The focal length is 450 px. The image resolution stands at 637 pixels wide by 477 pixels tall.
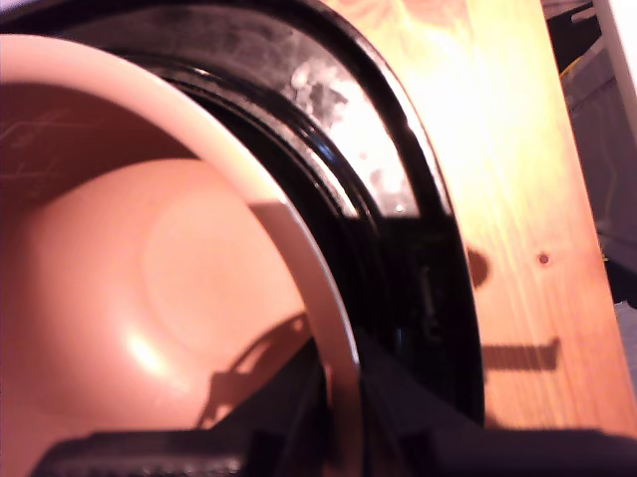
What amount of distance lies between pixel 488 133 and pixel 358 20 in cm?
11.0

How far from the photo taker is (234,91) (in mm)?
142

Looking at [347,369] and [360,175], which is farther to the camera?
[360,175]

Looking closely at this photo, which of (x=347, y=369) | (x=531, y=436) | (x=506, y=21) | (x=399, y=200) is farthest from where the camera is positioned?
(x=506, y=21)

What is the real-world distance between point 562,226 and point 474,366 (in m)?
0.191

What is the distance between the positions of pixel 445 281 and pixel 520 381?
0.207 meters

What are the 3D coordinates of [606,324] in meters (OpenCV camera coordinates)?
(0.181, 0.054, 0.284)

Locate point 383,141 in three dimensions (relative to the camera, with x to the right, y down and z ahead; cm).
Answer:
(2.0, -2.9, 13.7)

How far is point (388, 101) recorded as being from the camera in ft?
0.440

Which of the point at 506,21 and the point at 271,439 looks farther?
the point at 506,21

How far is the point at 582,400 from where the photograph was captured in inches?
11.45

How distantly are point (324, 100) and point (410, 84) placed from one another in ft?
0.551

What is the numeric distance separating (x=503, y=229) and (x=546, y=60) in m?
0.106

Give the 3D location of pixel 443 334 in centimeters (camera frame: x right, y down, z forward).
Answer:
(3.6, 2.8, 13.2)

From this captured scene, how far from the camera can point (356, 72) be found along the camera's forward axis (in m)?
0.137

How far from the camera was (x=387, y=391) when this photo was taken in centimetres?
9.2

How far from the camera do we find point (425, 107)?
0.288 meters

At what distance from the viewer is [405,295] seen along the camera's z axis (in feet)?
0.444

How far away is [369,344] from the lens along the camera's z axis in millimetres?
116

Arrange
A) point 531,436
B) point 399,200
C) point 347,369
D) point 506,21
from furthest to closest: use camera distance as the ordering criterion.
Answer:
point 506,21, point 399,200, point 347,369, point 531,436

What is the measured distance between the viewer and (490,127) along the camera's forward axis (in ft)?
0.930

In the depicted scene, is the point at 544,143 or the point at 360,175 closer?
the point at 360,175

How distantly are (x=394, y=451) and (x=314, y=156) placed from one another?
8.8 centimetres
